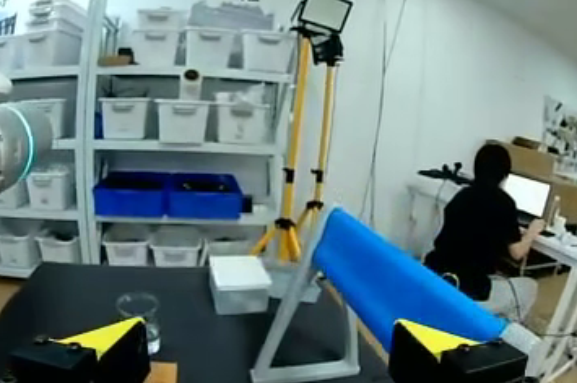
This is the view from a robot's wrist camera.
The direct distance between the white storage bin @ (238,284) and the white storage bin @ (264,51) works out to 153 cm.
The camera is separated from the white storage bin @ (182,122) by 172 cm.
